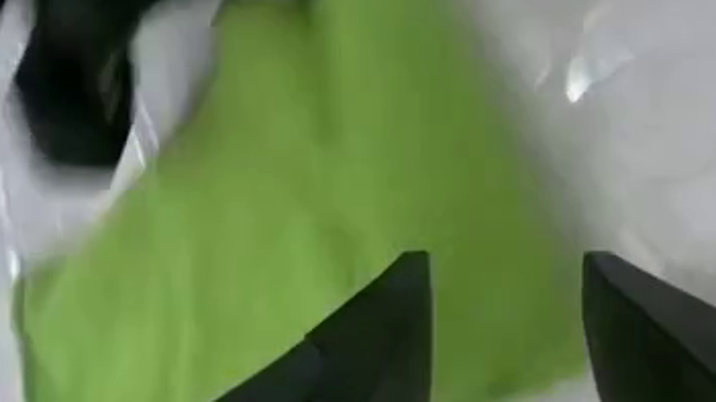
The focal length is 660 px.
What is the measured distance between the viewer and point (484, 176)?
18.2 cm

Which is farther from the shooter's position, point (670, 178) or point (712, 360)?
point (670, 178)

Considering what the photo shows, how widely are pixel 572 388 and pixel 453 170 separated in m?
0.066

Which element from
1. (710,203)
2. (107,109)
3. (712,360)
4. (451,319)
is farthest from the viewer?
(107,109)

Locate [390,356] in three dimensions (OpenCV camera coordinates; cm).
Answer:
(0.4, 1.6, 7.0)

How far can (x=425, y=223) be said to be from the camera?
186mm

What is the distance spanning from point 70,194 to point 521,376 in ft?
0.942

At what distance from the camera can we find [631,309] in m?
0.087

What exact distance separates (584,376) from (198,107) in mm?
179

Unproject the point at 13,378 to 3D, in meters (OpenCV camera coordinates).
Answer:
(-0.186, 0.097, 0.398)

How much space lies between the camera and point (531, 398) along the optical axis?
0.169m

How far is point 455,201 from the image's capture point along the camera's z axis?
183 millimetres

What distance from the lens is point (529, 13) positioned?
0.599ft

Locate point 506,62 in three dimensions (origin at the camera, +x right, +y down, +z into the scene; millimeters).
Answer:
(43, -40, 186)

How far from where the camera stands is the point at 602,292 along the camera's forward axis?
10.0 centimetres

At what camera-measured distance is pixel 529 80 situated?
18.0 cm

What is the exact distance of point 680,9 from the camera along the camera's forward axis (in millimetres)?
150

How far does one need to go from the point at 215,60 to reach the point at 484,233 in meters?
0.136

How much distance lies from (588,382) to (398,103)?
9.4 centimetres

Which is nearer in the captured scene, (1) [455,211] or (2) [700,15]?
(2) [700,15]

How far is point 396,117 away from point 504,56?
0.119 feet

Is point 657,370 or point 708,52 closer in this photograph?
point 657,370

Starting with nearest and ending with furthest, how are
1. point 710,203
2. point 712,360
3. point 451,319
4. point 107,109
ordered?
point 712,360
point 710,203
point 451,319
point 107,109
